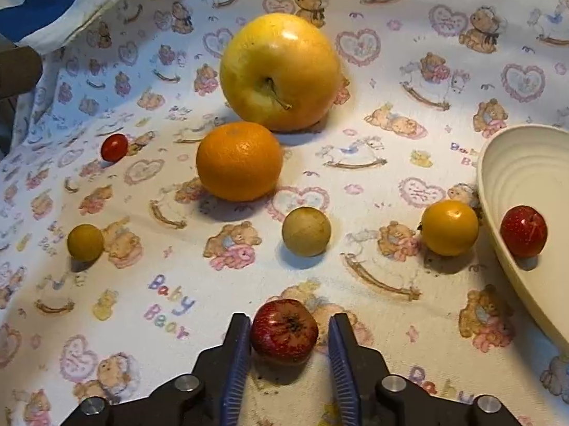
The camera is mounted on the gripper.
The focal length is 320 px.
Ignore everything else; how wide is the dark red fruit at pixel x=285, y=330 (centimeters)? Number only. 2.5
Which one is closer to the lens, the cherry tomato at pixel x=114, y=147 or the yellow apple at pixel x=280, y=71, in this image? yellow apple
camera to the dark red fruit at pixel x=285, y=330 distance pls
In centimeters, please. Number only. 11.2
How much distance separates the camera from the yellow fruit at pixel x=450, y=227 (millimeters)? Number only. 131
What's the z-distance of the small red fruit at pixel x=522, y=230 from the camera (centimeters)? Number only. 12.4
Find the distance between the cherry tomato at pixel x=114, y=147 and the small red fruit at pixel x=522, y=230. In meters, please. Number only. 0.294
